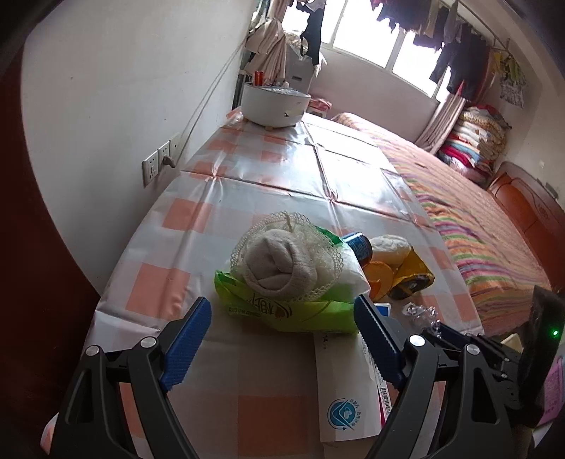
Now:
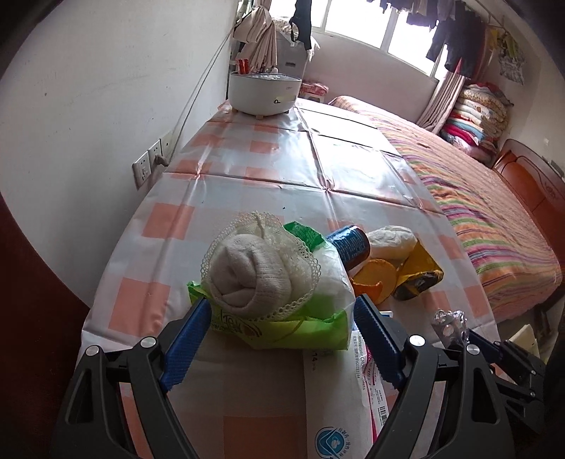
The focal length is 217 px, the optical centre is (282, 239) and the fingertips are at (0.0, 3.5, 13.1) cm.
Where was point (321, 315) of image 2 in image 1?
[342, 300]
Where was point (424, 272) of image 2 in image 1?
[418, 274]
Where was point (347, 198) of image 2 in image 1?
[349, 209]
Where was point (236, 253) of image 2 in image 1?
[275, 243]
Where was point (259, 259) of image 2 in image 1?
[295, 249]
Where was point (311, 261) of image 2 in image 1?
[335, 255]
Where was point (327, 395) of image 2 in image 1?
[339, 370]
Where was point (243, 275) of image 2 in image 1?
[281, 262]
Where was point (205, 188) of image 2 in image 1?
[222, 189]
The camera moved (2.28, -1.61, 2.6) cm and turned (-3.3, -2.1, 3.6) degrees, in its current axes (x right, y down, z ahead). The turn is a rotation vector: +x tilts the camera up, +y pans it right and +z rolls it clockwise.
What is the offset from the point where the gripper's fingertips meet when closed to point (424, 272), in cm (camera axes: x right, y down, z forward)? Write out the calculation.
In image 1: (418, 274)
Lens distortion: significant, but it mostly cancels in the depth
With the camera's turn undone = (418, 274) rotated by (3.3, 2.1, -3.6) degrees = (430, 253)
Parallax in y = 253 - 272 = -19 px
Pixels from centre = 253 - 239 = 14 px
Depth = (focal length * move down - pixels from centre * move ahead) / parallax = (217 * (-1.61) - 14 * 2.6) / (-19) = (-349.37 - 36.4) / (-19) = -385.77 / (-19) = 20.3 cm
Right of the camera ≈ 15.9 cm
Down from the camera ≈ 3.7 cm
Offset = (right, down, depth) - fingertips = (15.9, 3.7, 20.3) - (0.0, 3.5, 13.1) = (15.9, 0.2, 7.2) cm
Between the fingers? no
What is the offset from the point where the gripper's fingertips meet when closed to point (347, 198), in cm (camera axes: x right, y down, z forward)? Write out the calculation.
In image 1: (349, 209)
Lens distortion: small
With the camera's turn undone = (349, 209) rotated by (3.3, 2.1, -3.6) degrees = (356, 191)
Parallax in x = 356 - 347 = 9 px, too small to triangulate
Depth by eye ≈ 33.0 cm
Right of the camera ≈ 10.3 cm
Down from the camera ≈ -6.6 cm
Offset = (right, down, depth) - fingertips = (10.3, -6.6, 33.0) - (0.0, 3.5, 13.1) = (10.3, -10.1, 19.9) cm
Between the fingers? no
